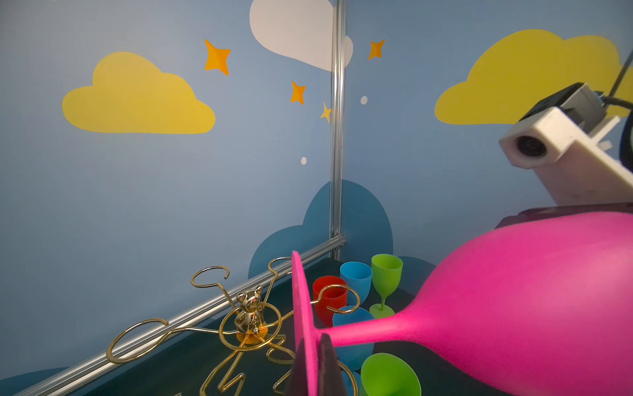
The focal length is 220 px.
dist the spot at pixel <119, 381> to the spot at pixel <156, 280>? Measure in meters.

Straight-line distance, the spot at pixel <119, 381> to the spot at pixel <156, 280>: 0.196 metres.

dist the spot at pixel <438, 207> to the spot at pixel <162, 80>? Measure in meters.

Straight-line distance, the spot at pixel <438, 207> to the spot at pixel <162, 80>: 0.753 metres.

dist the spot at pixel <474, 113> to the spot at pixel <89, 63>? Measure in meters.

Straight-line distance, the spot at pixel <474, 113> to the spot at pixel <89, 63>: 0.806 metres.

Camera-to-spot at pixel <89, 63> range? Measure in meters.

The distance between the lens and the spot at pixel <89, 63> is 0.373 metres.

